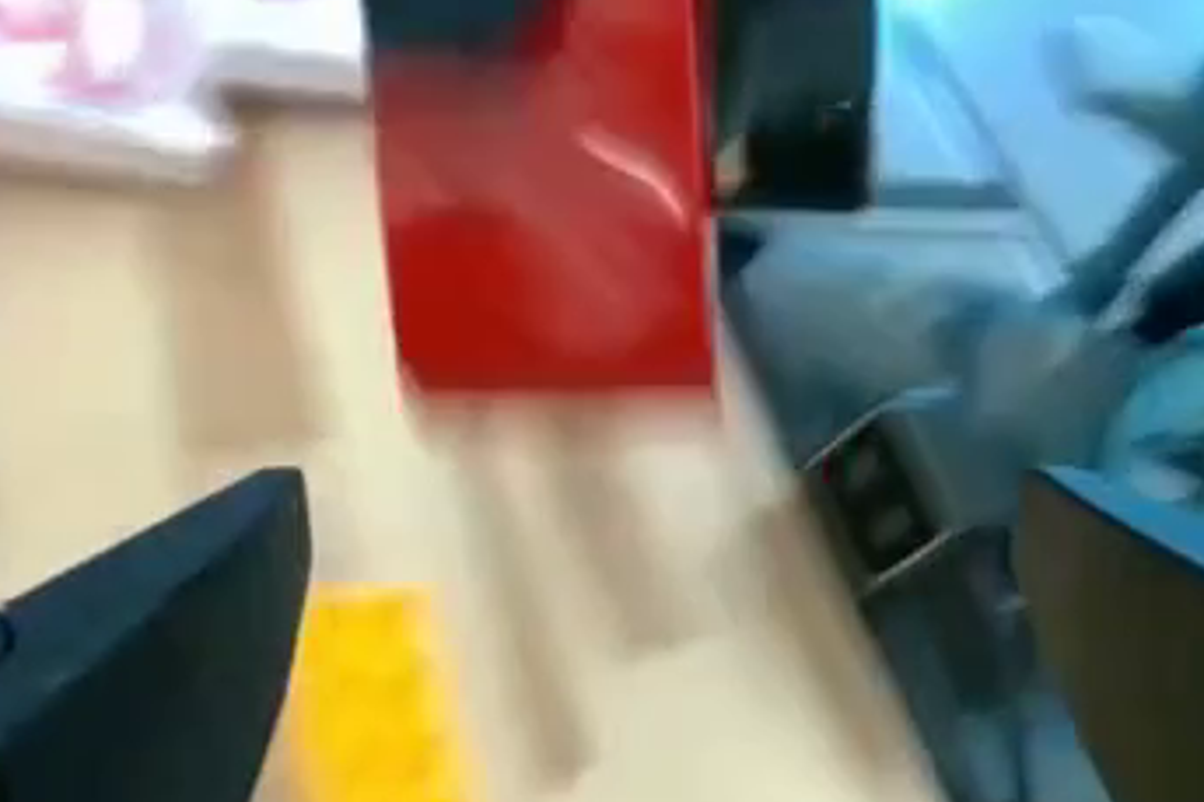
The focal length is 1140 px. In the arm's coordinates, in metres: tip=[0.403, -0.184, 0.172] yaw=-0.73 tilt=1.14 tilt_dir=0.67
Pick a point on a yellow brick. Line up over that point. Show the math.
Yellow brick: at (383, 723)
Where the gripper would land: below the image
Error right in the image ≈ 0.001 m
Error up in the image ≈ 0.045 m
Image right, in the arm's axes = (cos(yaw), sin(yaw)) = (cos(-0.73), sin(-0.73)) = (0.745, -0.667)
Image up, in the arm's axes = (-sin(yaw), cos(yaw)) = (0.667, 0.745)
Move = error right · image right + error up · image up = 0.001 · (0.745, -0.667) + 0.045 · (0.667, 0.745) = (0.031, 0.033) m
Target = tip + move = (0.403, -0.184) + (0.031, 0.033) = (0.434, -0.151) m
Distance to move = √(0.031² + 0.033²) = 0.045 m
Lined up to begin with (within 0.02 m)? 0.045 ≥ 0.02, so no
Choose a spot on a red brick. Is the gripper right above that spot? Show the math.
Red brick: at (554, 176)
Where the gripper would land: below the image
Error right in the image ≈ -0.020 m
Error up in the image ≈ 0.021 m
Image right, in the arm's axes = (cos(yaw), sin(yaw)) = (cos(-0.73), sin(-0.73)) = (0.745, -0.667)
Image up, in the arm's axes = (-sin(yaw), cos(yaw)) = (0.667, 0.745)
Move = error right · image right + error up · image up = -0.020 · (0.745, -0.667) + 0.021 · (0.667, 0.745) = (-0.001, 0.029) m
Target = tip + move = (0.403, -0.184) + (-0.001, 0.029) = (0.402, -0.155) m
Distance to move = √((-0.001)² + 0.029²) = 0.029 m
Lined up (within 0.02 m)? 0.029 ≥ 0.02, so no
